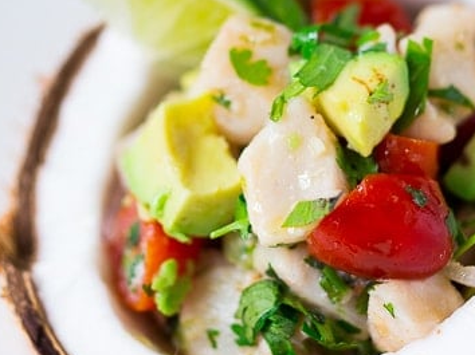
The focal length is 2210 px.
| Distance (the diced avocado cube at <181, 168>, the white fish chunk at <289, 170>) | 2.0 cm |
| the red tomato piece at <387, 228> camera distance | 34.2 cm |
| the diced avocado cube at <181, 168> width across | 1.8 cm |
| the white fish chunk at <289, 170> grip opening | 1.7 cm |
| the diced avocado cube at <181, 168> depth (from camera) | 35.6 cm |
